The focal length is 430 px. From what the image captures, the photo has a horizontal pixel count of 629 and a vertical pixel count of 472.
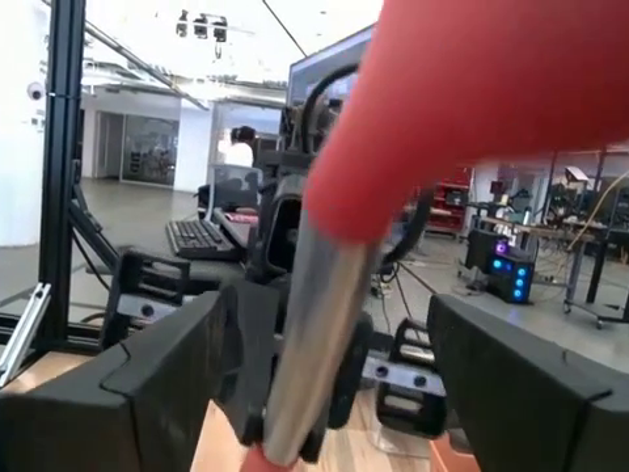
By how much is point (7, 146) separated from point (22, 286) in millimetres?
1398

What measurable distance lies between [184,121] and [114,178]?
45.67 inches

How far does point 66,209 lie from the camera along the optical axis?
0.603m

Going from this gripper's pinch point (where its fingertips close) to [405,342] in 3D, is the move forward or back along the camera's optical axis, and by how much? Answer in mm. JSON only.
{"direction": "forward", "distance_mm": 116}

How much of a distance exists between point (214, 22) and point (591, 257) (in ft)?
16.279

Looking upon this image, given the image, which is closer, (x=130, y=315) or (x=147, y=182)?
(x=130, y=315)

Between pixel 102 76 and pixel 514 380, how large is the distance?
5.822m

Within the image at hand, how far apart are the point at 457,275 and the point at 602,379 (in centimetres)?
557.7

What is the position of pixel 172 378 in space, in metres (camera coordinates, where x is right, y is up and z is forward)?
(-0.024, -0.024, 0.070)

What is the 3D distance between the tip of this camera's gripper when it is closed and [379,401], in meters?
0.140

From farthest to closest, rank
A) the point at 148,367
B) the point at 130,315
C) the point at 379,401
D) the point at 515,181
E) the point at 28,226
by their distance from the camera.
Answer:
the point at 515,181
the point at 28,226
the point at 379,401
the point at 130,315
the point at 148,367

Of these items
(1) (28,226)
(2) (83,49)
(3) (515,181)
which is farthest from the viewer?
(3) (515,181)

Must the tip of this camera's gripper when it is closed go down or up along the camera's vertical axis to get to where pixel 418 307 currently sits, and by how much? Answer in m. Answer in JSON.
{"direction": "down", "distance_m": 0.640}

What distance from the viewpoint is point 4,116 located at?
11.572 ft

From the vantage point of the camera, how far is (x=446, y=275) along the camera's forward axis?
527.4 centimetres

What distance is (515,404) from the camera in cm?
7.3

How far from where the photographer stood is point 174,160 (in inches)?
206.20

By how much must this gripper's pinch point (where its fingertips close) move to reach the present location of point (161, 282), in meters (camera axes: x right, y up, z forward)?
(-0.083, -0.005, 0.108)

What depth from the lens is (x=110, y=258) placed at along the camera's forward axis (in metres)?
0.629

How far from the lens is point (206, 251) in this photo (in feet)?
3.545

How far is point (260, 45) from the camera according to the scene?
5.014 m

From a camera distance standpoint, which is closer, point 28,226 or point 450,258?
point 28,226

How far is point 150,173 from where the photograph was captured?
5.256m

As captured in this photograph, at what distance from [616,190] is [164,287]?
17.134 ft

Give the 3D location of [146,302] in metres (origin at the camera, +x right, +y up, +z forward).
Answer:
(-0.084, -0.033, 0.209)

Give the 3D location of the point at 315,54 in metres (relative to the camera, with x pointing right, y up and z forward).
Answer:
(0.000, 0.540, 1.273)

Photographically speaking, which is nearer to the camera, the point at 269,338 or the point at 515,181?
the point at 269,338
